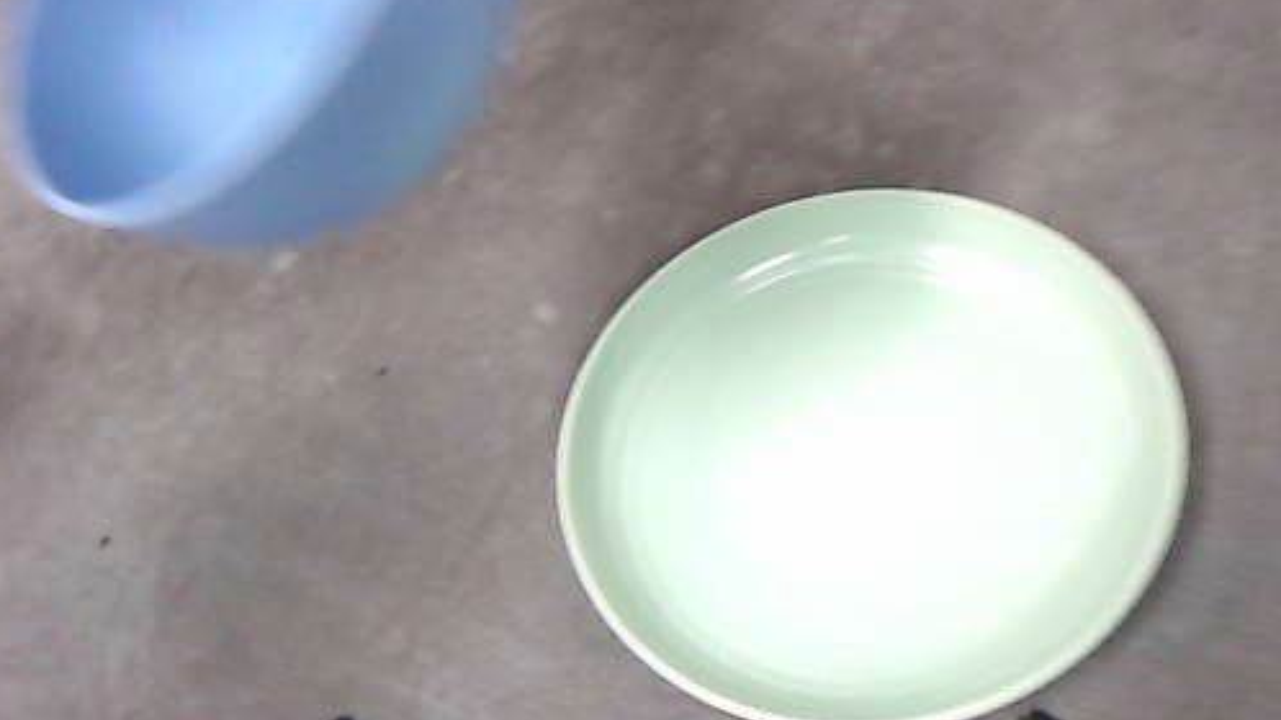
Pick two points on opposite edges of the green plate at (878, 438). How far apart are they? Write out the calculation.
Actual size ≈ 20.1 cm
Edges: (559, 462), (1187, 462)
Size in the image = 1187 - 559 = 628 px
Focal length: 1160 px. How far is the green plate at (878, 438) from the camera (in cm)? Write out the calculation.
Depth = focal length * actual size / size in the image = 1160 * 20.1 / 628 = 37.1 cm
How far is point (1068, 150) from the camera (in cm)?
44.5
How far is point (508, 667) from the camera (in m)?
0.392
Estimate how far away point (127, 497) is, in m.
0.453
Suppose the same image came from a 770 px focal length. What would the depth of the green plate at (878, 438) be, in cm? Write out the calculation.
Depth = focal length * actual size / size in the image = 770 * 20.1 / 628 = 24.6 cm
